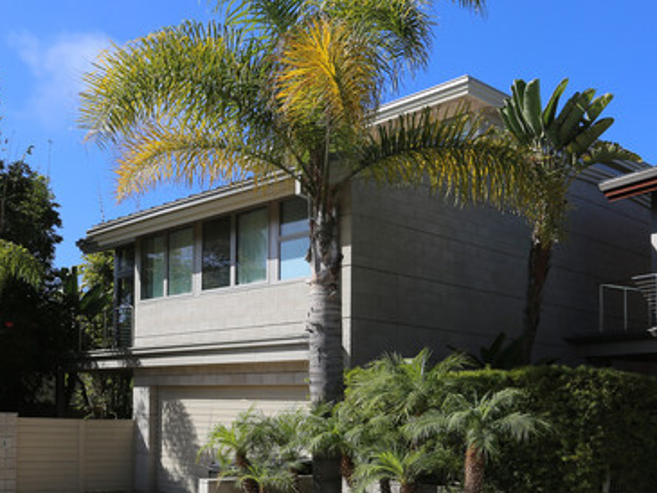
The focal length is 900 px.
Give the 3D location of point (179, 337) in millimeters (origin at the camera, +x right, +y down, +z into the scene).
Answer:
(-3074, 1875, 18656)

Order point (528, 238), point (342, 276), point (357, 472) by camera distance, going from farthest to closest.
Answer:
point (528, 238) > point (342, 276) > point (357, 472)

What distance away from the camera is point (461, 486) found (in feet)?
38.0

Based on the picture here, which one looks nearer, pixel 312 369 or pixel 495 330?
pixel 312 369

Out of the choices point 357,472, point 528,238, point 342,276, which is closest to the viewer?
point 357,472

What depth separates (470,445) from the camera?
399 inches

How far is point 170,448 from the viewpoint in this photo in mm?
19005

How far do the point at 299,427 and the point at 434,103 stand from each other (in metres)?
6.43

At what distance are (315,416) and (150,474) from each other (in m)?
8.48

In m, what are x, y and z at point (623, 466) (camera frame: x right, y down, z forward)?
(3.54, 2.65, 10.62)

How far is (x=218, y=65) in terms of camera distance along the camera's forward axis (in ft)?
41.6

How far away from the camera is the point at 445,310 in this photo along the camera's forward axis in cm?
1676

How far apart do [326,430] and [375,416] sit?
81 centimetres

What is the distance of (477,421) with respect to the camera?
1013 cm

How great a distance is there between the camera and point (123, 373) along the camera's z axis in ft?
73.2

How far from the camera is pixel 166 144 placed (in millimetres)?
12847

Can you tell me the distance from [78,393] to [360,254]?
13778 mm

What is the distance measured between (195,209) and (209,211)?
1.36 feet

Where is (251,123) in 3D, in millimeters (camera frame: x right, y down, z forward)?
(-1088, -1737, 12864)

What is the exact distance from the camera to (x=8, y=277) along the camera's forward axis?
62.4 ft

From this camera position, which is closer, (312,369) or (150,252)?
(312,369)

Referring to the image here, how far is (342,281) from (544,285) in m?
4.47
